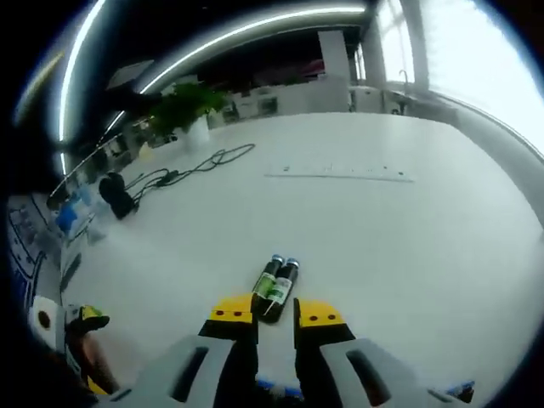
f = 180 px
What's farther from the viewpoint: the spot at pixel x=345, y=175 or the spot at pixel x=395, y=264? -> The spot at pixel x=345, y=175.
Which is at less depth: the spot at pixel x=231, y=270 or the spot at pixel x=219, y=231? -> The spot at pixel x=231, y=270.
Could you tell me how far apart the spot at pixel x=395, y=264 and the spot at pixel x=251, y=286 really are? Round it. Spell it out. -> Seven inches.
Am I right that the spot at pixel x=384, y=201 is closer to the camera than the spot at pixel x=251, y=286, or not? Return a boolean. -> False
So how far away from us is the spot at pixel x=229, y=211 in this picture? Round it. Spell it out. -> Fourteen inches.
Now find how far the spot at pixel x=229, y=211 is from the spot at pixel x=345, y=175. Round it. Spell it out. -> Ten inches.
